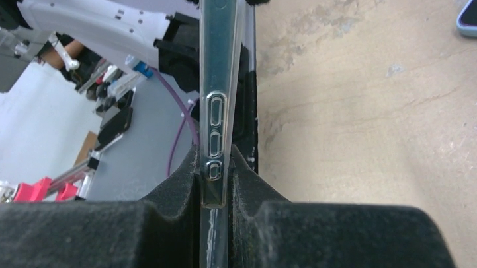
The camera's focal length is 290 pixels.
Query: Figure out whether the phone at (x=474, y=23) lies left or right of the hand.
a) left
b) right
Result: b
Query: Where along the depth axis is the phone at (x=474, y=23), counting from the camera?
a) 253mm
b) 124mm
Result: a
